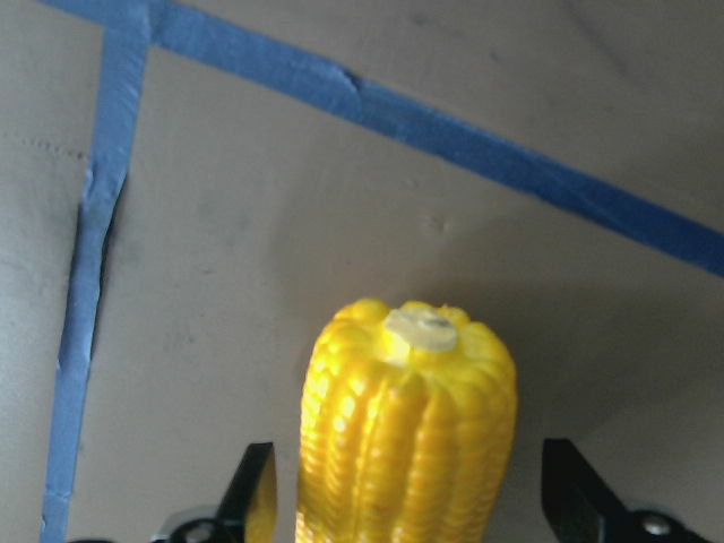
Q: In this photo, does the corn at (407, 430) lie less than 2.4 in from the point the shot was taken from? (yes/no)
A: no
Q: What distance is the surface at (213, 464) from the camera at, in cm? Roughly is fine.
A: Maybe 18 cm.
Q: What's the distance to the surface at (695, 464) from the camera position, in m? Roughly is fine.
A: The surface at (695, 464) sits about 0.16 m away.
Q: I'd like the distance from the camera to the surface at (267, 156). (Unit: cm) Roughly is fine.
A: The depth is 13 cm.
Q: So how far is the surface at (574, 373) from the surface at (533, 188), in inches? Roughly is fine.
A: Roughly 2 in in a straight line.
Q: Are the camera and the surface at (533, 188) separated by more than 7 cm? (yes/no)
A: yes
